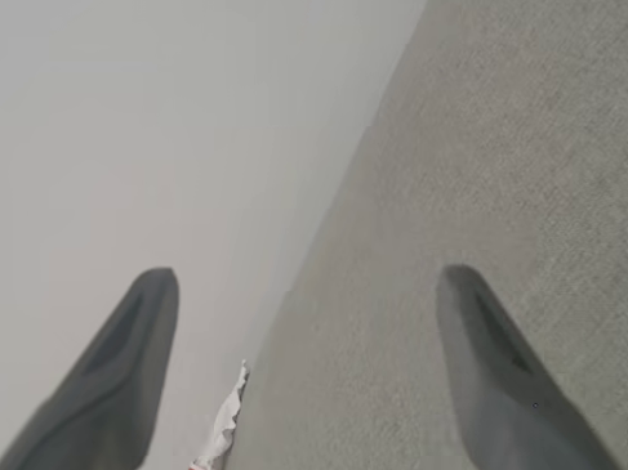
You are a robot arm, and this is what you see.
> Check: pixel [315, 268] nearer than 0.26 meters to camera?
No
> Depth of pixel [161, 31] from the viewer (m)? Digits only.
0.569
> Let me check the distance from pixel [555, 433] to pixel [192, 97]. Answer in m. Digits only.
0.575
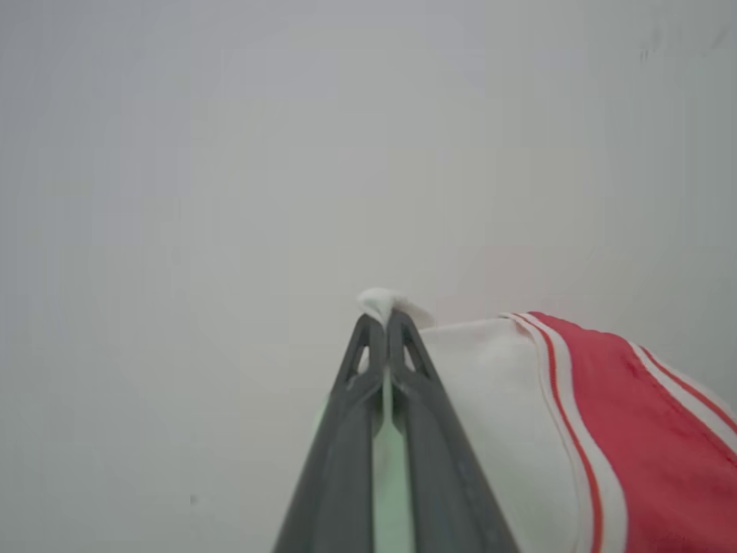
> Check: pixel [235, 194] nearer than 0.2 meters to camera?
No
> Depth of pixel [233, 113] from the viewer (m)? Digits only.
0.299
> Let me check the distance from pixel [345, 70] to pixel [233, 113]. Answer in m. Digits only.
0.096
